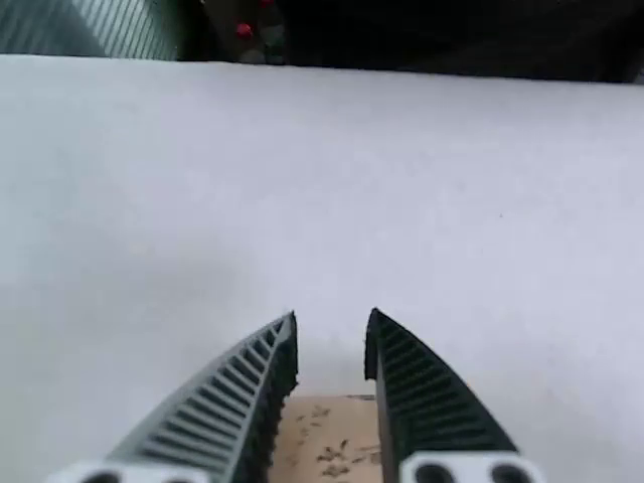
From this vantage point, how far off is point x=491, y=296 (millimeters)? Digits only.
214

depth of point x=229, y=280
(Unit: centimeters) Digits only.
22.2

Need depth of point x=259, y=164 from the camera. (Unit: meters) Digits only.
0.243

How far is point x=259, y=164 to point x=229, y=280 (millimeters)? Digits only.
65

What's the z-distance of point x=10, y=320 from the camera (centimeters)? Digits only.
22.1

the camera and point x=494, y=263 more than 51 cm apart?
No.

